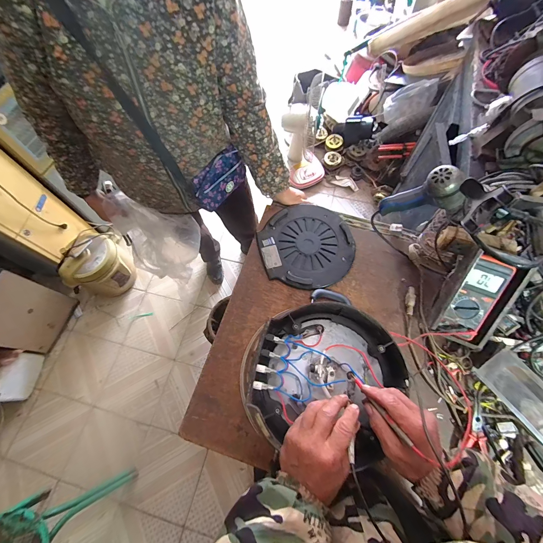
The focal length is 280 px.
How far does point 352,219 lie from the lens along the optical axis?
2.484ft

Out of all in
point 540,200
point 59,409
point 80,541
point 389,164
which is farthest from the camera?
point 389,164

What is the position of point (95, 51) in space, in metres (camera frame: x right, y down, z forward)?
(-0.300, -0.376, 0.470)

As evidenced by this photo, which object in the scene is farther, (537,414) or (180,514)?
(180,514)

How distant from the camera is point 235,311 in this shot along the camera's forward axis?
2.141ft

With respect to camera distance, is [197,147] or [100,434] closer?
[197,147]

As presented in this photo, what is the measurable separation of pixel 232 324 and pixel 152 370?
2.980 ft

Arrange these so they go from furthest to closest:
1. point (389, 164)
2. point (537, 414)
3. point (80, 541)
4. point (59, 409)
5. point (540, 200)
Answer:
point (389, 164) > point (59, 409) > point (80, 541) > point (537, 414) > point (540, 200)

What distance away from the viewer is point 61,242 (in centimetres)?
131.8

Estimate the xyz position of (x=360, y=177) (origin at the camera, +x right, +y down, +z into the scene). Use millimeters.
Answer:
(572, -607, 1781)

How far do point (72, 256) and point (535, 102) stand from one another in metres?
1.665

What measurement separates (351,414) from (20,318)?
4.648 ft

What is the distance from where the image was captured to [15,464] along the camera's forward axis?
1129mm

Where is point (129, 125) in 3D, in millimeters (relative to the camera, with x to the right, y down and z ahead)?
(-284, -292, 553)

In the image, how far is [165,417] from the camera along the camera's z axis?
123.0 centimetres

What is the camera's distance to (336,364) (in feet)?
1.576

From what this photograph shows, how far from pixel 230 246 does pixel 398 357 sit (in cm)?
117.4

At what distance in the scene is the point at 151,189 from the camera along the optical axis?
0.725 metres

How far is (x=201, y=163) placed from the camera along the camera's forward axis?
687mm

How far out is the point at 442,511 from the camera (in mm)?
323

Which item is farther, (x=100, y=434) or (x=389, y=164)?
(x=389, y=164)

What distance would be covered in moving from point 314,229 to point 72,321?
134.9cm

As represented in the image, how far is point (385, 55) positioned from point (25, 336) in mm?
2526
